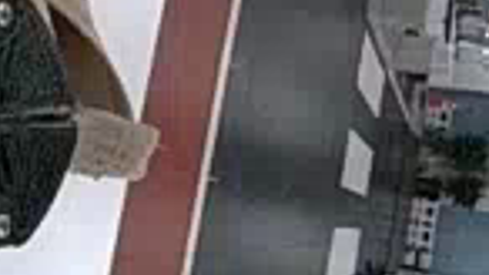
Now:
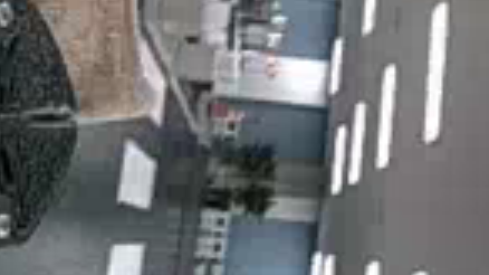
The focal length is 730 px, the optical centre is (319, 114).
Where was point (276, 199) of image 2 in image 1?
[486, 191]
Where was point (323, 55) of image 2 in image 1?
out of view
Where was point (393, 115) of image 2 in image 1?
out of view
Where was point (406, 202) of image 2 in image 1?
out of view
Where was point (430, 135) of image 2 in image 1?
out of view
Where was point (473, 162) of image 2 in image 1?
out of view
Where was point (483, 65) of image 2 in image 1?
out of view
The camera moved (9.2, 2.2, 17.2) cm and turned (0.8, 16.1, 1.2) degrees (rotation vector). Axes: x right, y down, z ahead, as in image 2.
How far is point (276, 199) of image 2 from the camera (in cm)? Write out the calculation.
In image 1: (486, 191)
Lens distortion: small
With the camera's turn undone = (486, 191) rotated by (-0.8, -16.1, -1.2) degrees = (280, 198)
Disparity in x = 280 - 276 = 4 px, too small to triangulate
Depth ~ 1325.5 cm
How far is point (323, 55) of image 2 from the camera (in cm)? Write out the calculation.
In image 1: out of view, so can't triangulate
Depth ~ 1336.1 cm
